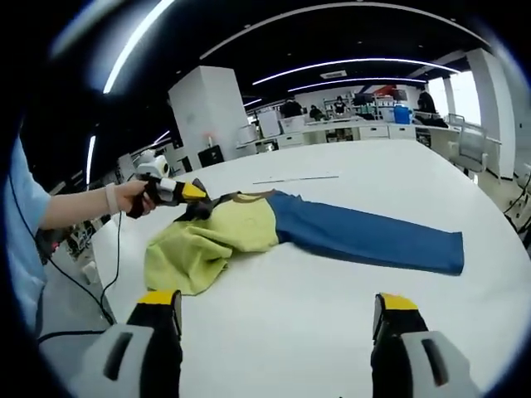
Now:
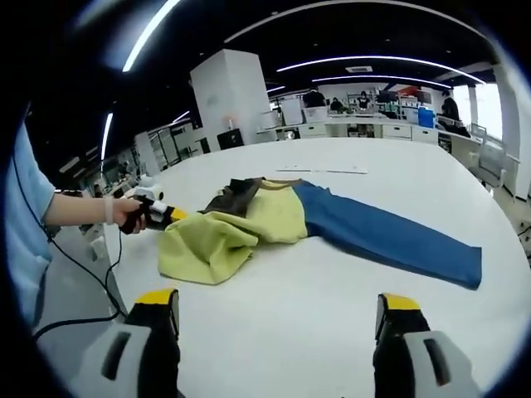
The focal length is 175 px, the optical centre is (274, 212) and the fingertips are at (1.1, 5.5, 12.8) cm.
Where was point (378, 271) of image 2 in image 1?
[353, 270]
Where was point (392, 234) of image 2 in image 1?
[365, 232]
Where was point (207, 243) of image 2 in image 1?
[185, 257]
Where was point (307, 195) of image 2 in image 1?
[279, 204]
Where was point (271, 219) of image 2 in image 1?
[244, 230]
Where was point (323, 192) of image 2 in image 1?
[294, 200]
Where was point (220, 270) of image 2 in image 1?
[198, 281]
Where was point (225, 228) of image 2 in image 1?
[201, 242]
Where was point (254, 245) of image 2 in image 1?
[228, 256]
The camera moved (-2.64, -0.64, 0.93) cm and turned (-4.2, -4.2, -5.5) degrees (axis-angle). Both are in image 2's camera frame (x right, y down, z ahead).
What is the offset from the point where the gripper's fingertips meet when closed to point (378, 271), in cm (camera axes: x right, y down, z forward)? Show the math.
Same point in image 1: (353, 270)
Lens distortion: too large to triangulate
Depth: about 18.1 cm
Right of the camera: about 12.9 cm
Down from the camera: about 7.4 cm
Offset = (right, down, depth) - fingertips = (12.9, 7.4, 18.1) - (1.1, 5.5, 12.8) = (11.8, 1.9, 5.3) cm
Would closing now pinch that exact spot? no
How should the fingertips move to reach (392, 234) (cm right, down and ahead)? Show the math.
Same point in image 1: (365, 232)
Lens distortion: too large to triangulate
Depth: about 22.2 cm
Right of the camera: about 17.8 cm
Down from the camera: about 3.4 cm
Offset = (right, down, depth) - fingertips = (17.8, 3.4, 22.2) - (1.1, 5.5, 12.8) = (16.7, -2.1, 9.4) cm
Would closing now pinch that exact spot? no
